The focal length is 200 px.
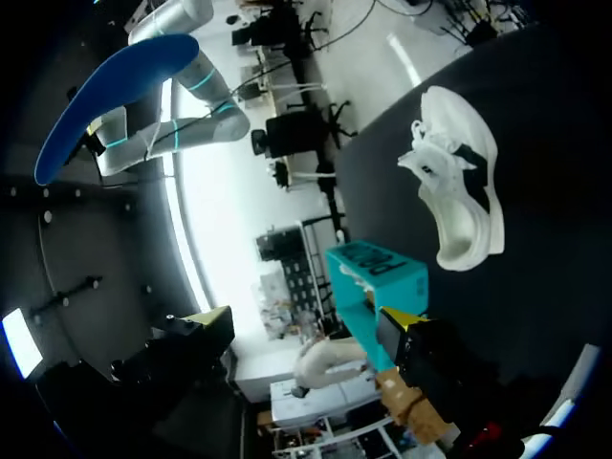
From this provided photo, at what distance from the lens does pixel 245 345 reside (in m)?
3.370

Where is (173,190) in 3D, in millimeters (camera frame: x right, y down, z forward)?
(-2014, -666, 2530)

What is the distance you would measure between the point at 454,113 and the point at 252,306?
3572 mm

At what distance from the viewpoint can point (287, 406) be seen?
2.173m

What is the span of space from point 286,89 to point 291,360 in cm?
477.2

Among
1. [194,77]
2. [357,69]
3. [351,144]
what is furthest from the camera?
[357,69]

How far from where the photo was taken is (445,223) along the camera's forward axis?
0.833 ft

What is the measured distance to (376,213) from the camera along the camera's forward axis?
0.621 meters

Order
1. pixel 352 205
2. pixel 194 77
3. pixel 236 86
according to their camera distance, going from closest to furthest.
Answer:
pixel 194 77
pixel 352 205
pixel 236 86

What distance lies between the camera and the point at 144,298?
217.0 centimetres

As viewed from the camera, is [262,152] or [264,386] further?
[264,386]

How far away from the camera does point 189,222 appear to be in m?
2.901

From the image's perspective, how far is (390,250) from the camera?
0.582m

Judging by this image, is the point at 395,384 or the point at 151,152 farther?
the point at 395,384

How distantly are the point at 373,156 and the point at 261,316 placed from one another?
338.4 cm

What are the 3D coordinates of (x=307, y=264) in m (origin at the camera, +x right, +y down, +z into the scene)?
(0.011, 0.427, 2.894)

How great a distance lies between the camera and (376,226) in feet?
2.099

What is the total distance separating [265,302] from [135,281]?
7.172 ft

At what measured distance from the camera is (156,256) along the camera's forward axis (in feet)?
8.342

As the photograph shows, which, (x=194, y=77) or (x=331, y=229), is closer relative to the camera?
(x=194, y=77)

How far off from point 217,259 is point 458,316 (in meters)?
3.276

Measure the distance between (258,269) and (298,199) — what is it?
4.232 ft

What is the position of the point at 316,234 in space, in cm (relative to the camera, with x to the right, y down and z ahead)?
(15.0, 0.0, 323.2)
